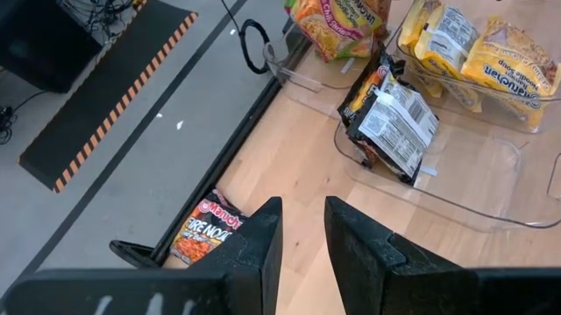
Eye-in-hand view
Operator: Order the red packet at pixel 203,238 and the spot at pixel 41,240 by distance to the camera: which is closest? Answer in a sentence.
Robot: Comparing the red packet at pixel 203,238 and the spot at pixel 41,240, the smaller distance from the camera belongs to the red packet at pixel 203,238.
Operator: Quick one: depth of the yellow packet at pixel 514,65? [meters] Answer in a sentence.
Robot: The camera is separated from the yellow packet at pixel 514,65 by 0.395 m.
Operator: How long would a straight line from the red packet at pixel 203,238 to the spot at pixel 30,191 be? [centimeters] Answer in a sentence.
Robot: The distance from the red packet at pixel 203,238 to the spot at pixel 30,191 is 190.0 cm.
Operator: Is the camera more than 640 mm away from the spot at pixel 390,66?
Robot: no
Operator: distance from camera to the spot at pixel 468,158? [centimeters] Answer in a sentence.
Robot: The distance between the lens and the spot at pixel 468,158 is 41.9 cm.
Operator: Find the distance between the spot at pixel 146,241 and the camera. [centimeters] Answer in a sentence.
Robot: Seen from the camera, the spot at pixel 146,241 lies at a depth of 139.9 cm.
